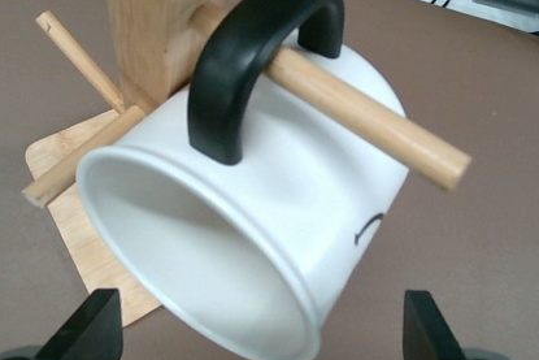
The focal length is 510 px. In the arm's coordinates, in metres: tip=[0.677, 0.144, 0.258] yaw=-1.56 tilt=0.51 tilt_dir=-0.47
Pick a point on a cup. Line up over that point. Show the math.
Cup: pixel (285, 265)
Where the gripper would land: (250, 319)
Offset right in the image ≈ -0.001 m
Offset up in the image ≈ 0.013 m
Image right, in the arm's axes = (cos(yaw), sin(yaw)) = (cos(-1.56), sin(-1.56)) = (0.011, -1.000)
Image up, in the arm's axes = (-sin(yaw), cos(yaw)) = (1.000, 0.011)
Move = offset right × image right + offset up × image up = -0.001 × (0.011, -1.000) + 0.013 × (1.000, 0.011) = (0.013, 0.001) m
New position = tip + move = (0.677, 0.144) + (0.013, 0.001) = (0.690, 0.145) m
Length of the move = √(0.013² + 0.001²) = 0.013 m
Already lined up (within 0.02 m)? 0.013 < 0.02, so yes
